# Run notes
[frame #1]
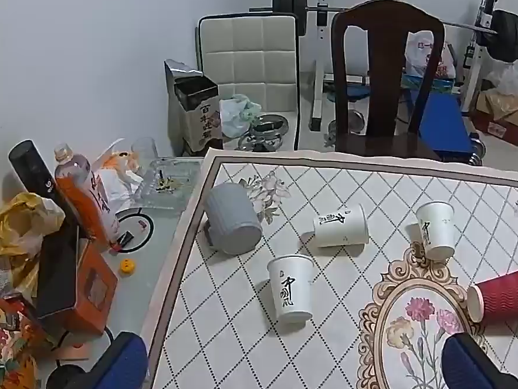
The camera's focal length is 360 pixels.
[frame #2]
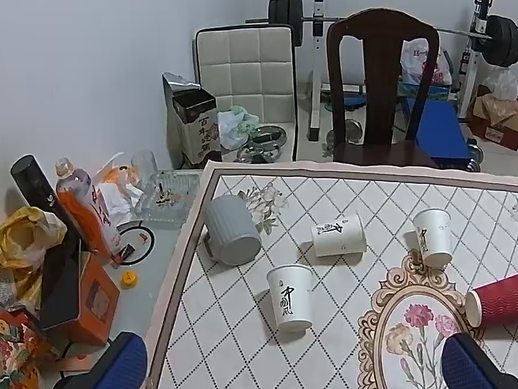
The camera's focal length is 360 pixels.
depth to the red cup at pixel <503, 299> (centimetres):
49.0
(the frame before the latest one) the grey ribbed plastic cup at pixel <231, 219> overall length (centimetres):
13.0
